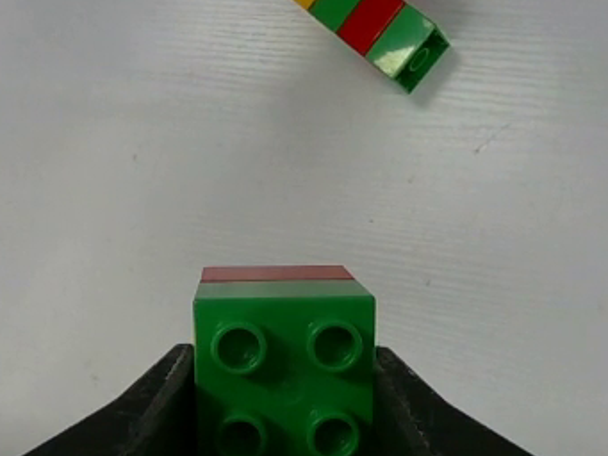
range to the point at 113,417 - 10.0 centimeters
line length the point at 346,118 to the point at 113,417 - 29.1 centimeters
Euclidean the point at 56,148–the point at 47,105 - 3.0 centimeters
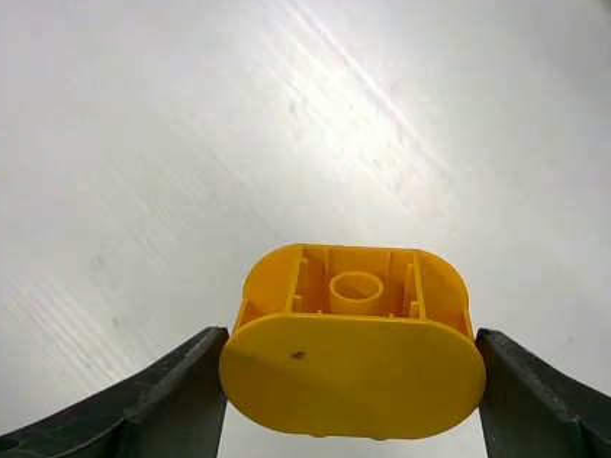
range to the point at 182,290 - 32.2 centimeters
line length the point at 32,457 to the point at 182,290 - 25.5 centimeters
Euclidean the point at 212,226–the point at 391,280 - 19.2 centimeters
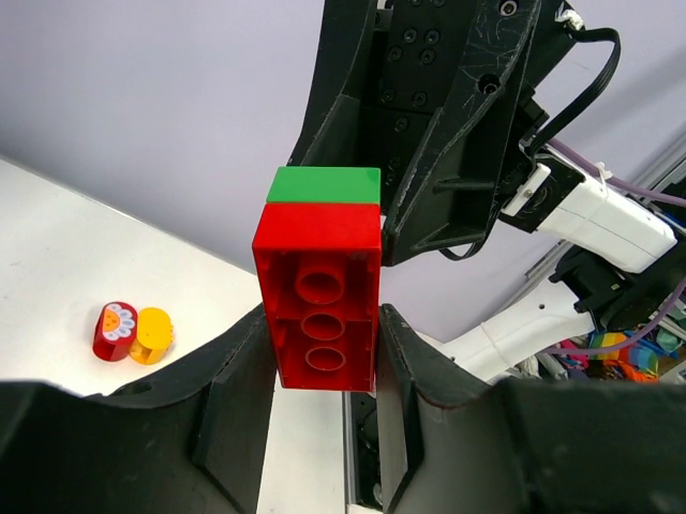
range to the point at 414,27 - 17.6 centimeters
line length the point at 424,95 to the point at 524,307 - 37.5 centimeters
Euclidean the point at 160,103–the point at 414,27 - 54.5 centimeters
